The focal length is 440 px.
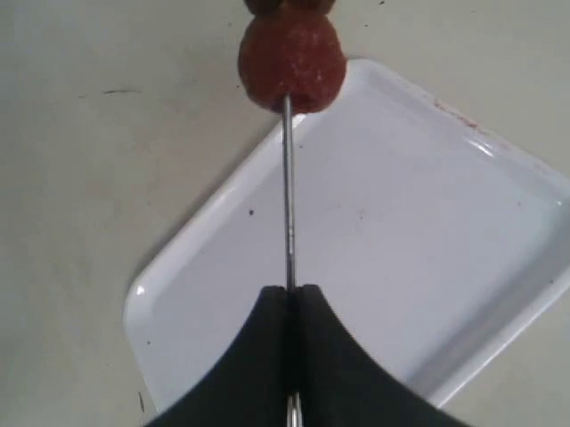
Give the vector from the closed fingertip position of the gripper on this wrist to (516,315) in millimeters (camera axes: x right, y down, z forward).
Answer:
(106, 22, 85)

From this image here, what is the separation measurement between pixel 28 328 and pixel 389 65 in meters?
0.377

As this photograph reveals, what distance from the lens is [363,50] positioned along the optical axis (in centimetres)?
31.8

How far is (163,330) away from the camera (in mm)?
314

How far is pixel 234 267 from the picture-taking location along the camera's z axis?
0.303m

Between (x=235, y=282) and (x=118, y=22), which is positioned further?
(x=118, y=22)

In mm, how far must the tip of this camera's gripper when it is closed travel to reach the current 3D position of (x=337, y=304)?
143

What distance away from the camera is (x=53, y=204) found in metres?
0.445

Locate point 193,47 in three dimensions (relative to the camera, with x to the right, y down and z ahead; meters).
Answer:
(-0.086, -0.142, 0.422)

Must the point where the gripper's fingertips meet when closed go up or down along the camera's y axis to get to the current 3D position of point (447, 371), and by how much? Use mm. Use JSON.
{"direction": "down", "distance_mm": 51}

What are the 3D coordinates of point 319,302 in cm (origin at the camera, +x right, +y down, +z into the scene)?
(0.9, 2.5, 10.4)

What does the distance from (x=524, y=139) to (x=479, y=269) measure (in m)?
0.076

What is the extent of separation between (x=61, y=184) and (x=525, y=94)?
1.373 ft

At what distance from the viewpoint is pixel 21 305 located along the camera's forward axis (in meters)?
0.413

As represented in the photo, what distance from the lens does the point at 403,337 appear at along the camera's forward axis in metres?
0.233

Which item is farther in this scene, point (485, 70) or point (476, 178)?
point (485, 70)

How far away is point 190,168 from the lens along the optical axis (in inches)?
14.36

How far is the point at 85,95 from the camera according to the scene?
489 millimetres

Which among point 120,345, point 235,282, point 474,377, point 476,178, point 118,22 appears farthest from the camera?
point 118,22

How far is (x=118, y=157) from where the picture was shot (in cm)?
41.9

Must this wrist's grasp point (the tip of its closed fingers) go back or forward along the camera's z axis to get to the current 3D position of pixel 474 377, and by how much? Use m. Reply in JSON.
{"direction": "forward", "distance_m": 0.087}

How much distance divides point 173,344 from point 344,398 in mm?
263

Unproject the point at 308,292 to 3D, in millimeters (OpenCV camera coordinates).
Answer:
(6, 24, 110)

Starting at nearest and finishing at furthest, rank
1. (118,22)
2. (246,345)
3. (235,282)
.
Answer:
(246,345) → (235,282) → (118,22)

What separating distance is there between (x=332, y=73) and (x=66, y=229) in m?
0.387

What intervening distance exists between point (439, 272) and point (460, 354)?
1.64 inches
